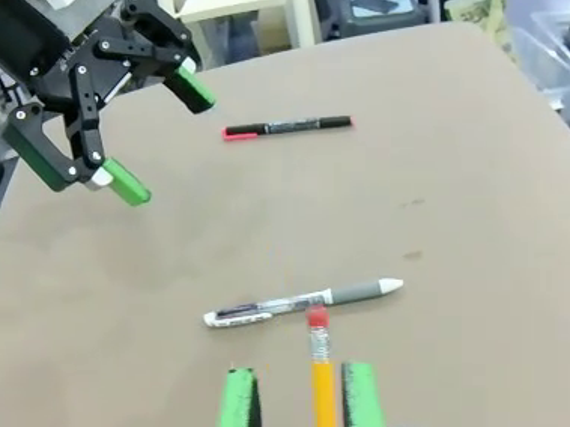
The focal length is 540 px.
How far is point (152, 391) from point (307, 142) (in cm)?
27.6

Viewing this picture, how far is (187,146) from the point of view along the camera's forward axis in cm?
55.8

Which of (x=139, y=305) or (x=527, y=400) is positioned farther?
(x=139, y=305)

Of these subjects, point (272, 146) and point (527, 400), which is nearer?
point (527, 400)

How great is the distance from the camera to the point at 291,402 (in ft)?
1.076

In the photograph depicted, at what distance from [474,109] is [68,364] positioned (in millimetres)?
434

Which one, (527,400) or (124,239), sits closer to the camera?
(527,400)

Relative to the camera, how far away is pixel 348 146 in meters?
0.502

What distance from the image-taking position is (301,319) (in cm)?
37.3

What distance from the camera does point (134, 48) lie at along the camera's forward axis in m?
0.349

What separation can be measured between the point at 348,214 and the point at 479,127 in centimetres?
16.4

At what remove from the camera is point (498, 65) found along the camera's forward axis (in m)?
0.563

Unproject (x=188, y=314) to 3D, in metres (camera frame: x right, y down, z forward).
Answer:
(-0.072, 0.074, 0.395)

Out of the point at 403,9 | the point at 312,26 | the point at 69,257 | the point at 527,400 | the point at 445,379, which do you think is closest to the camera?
the point at 527,400

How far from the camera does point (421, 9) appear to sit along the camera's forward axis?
190.2 centimetres

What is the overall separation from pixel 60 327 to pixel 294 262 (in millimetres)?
197

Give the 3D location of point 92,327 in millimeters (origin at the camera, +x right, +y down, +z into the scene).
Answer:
(-153, 87, 405)

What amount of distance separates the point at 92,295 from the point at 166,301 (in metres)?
0.072

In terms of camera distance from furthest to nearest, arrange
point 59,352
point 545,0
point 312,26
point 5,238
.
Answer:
1. point 545,0
2. point 312,26
3. point 5,238
4. point 59,352

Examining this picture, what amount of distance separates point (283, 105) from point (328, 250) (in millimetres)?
218

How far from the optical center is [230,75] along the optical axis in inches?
25.58

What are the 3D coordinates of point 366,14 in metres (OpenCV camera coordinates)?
(0.264, -0.666, 1.720)

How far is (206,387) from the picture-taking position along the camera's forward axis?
34.7 centimetres
